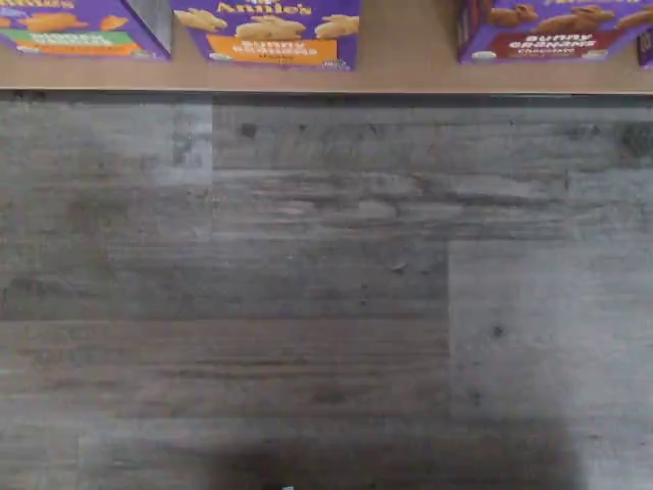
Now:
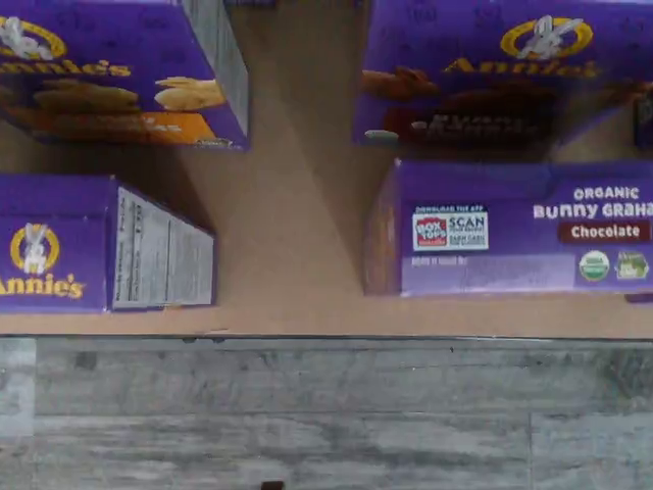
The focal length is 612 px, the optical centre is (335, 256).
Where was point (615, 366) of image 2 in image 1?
[630, 135]
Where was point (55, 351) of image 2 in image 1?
[226, 123]
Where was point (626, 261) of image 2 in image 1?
out of view
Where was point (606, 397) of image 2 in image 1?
[623, 157]
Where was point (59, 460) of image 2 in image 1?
[231, 201]
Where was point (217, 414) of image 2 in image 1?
[342, 170]
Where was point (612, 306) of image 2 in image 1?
[631, 71]
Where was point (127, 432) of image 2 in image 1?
[278, 181]
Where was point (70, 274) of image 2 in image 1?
out of view
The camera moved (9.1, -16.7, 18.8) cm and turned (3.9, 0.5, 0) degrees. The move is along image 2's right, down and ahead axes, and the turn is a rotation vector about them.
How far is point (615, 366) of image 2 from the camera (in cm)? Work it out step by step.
Match in image 1: (630, 135)
Lens distortion: small
With the camera's turn undone = (630, 135) rotated by (-3.9, -0.5, 0) degrees = (620, 178)
Parallax in y = 178 - 366 = -188 px
Pixels from centre = 178 - 256 = -78 px
Depth = (focal length · move down - pixels from centre · move ahead) / parallax = (612 · (-16.7) - (-78) · 18.8) / (-188) = (-10220.4 - (-1466.4)) / (-188) = -8754 / (-188) = 46.6 cm
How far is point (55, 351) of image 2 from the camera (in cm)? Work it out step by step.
Match in image 1: (226, 123)
Lens distortion: small
With the camera's turn undone = (226, 123) rotated by (-3.9, -0.5, 0) degrees = (222, 166)
Parallax in y = 166 - 351 = -185 px
Pixels from centre = 166 - 256 = -90 px
Depth = (focal length · move down - pixels from centre · move ahead) / parallax = (612 · (-16.7) - (-90) · 18.8) / (-185) = (-10220.4 - (-1692)) / (-185) = -8528.4 / (-185) = 46.1 cm
